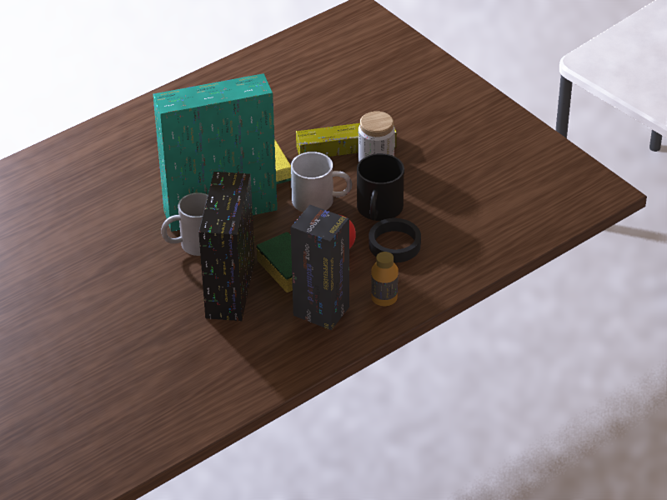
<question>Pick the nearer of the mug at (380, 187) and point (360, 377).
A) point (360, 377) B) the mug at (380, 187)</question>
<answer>B</answer>
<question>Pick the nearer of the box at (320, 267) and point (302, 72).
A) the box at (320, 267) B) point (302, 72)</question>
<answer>A</answer>
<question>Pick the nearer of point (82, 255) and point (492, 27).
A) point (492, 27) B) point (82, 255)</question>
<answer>B</answer>
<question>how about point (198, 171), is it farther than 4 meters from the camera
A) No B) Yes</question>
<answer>A</answer>
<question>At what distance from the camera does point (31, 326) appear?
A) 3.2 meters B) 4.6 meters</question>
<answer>A</answer>
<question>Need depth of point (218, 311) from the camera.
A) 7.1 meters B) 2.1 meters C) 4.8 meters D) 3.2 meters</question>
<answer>D</answer>
